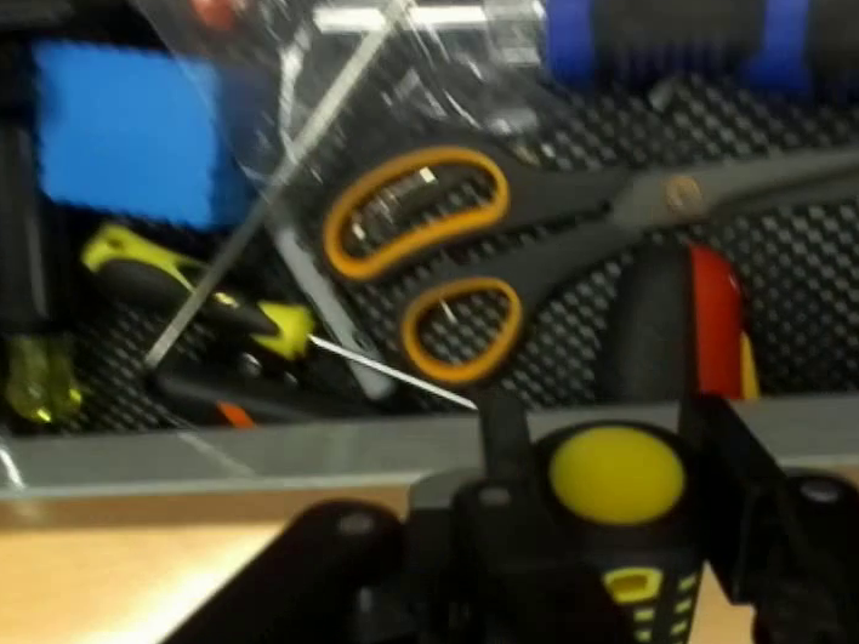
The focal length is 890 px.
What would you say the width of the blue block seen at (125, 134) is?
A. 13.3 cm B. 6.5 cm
B

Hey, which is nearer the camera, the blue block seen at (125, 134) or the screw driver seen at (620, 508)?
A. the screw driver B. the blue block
A

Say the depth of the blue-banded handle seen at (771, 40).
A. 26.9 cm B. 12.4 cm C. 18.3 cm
A

